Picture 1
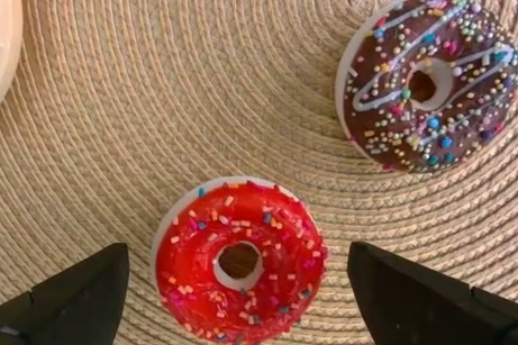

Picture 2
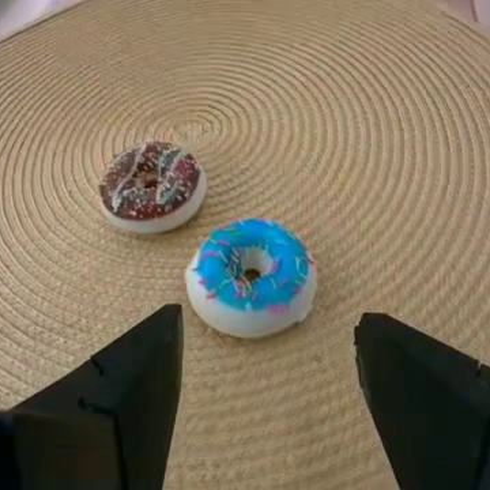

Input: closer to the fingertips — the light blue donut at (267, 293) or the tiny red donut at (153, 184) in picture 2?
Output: light blue donut
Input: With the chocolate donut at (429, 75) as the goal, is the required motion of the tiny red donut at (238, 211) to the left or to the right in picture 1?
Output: right
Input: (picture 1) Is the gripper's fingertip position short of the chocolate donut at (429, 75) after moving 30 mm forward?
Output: No.
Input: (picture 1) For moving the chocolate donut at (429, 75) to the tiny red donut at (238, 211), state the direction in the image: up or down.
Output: down
